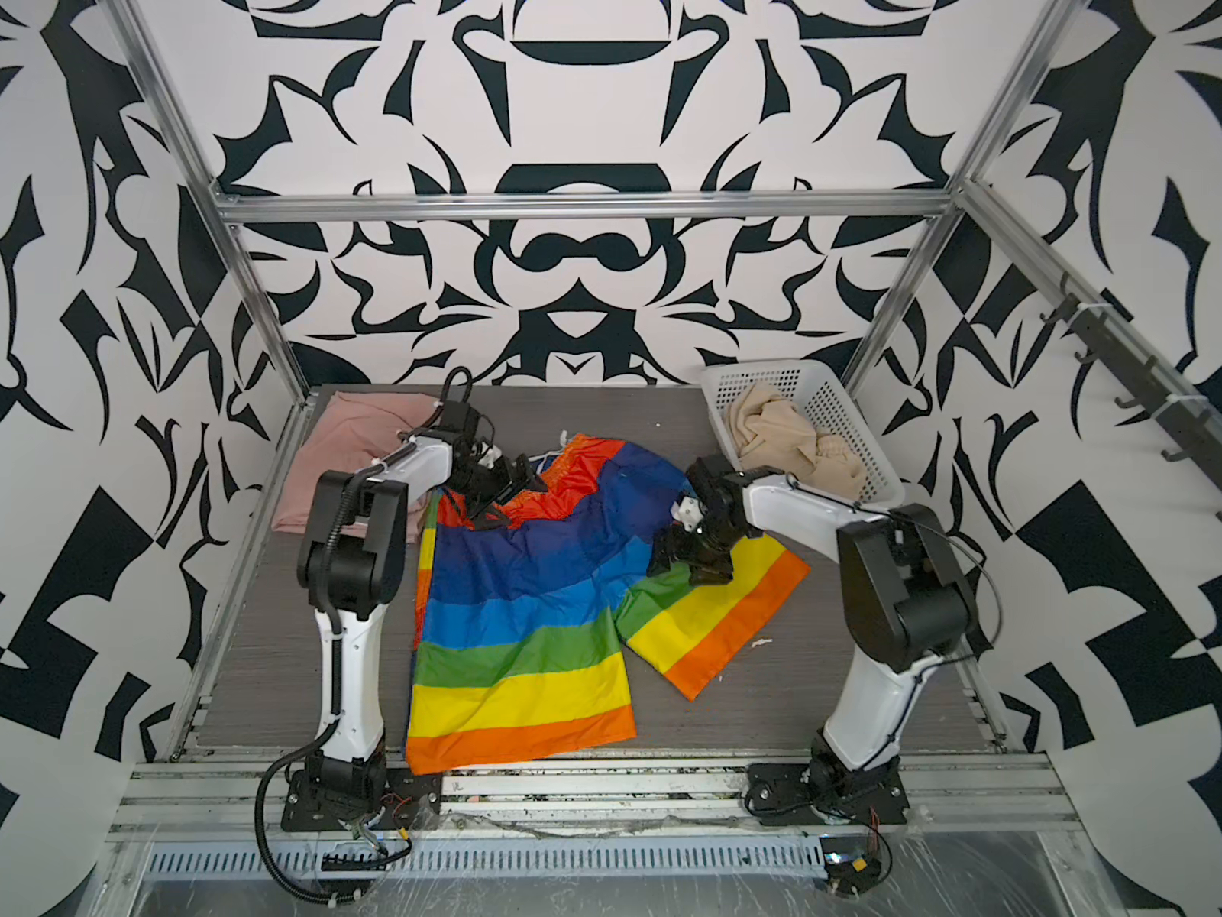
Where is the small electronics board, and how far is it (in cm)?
(851, 867), 71.3 cm
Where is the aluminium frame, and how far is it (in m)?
(685, 800), 0.765 m
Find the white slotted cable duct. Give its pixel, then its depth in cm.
(765, 853), 72.0 cm
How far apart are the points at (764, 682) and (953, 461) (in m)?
0.50
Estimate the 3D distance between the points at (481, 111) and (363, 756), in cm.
87.6
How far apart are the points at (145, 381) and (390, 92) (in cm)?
54.4
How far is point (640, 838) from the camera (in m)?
0.73
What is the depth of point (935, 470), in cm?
101.3
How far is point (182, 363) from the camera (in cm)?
90.0
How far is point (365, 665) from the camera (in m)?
0.62
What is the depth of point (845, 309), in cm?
115.0
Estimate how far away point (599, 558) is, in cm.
96.0
